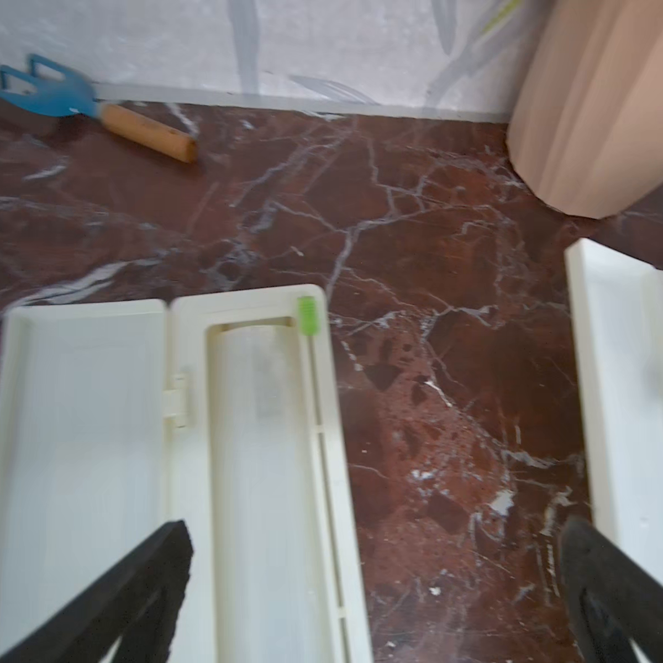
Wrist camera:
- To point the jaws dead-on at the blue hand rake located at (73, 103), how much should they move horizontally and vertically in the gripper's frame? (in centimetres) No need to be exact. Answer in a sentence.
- The alignment correction needed for the blue hand rake located at (73, 103) in the gripper's own frame is 26cm to the left and 11cm up.
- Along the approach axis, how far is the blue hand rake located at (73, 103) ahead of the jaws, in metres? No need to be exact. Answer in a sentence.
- Counting only the direction the gripper points, the blue hand rake located at (73, 103) is ahead of the jaw tips by 0.31m.
